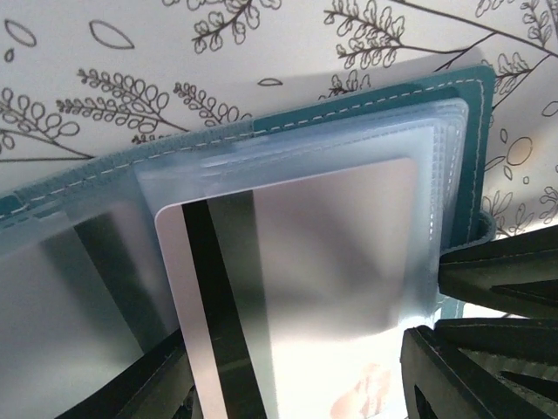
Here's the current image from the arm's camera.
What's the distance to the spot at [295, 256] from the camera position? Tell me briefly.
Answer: Somewhere near 3.2 inches.
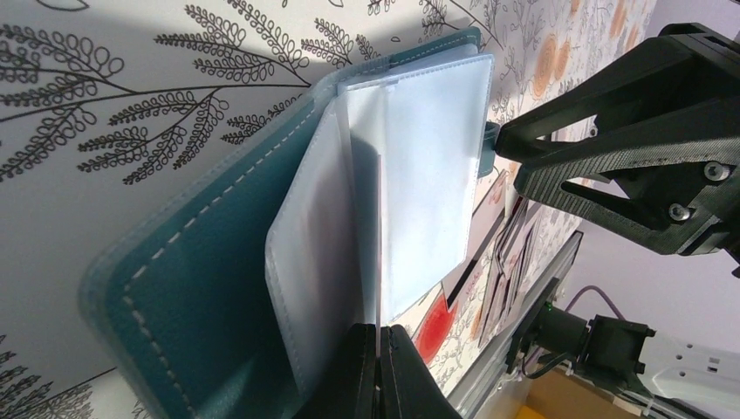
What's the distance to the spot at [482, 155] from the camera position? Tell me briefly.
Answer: Somewhere near 6.4 inches.
